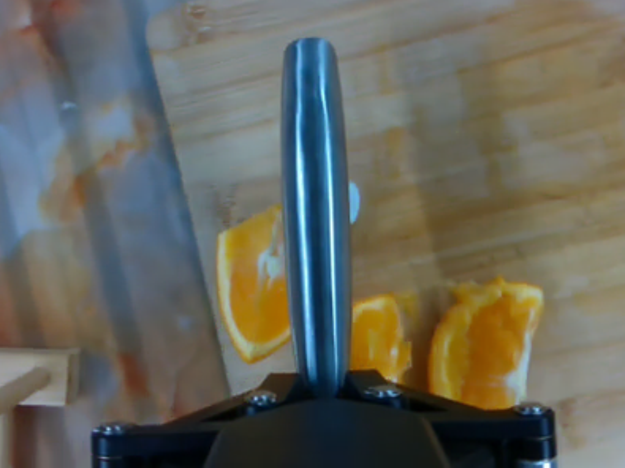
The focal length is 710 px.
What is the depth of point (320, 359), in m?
0.149
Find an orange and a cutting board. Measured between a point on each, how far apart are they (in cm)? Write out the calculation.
Orange: pixel (480, 347), depth: about 28.4 cm
Cutting board: pixel (583, 46), depth: about 31.2 cm
Gap in the image plane: about 13.5 cm
Depth gap = 31.2 - 28.4 = 2.8 cm
Distance = sqrt(gap in the image plane^2 + depth gap^2) = sqrt(13.5^2 + 2.8^2) = 13.8 cm
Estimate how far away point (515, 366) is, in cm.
28.2
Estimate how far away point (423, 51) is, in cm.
31.2
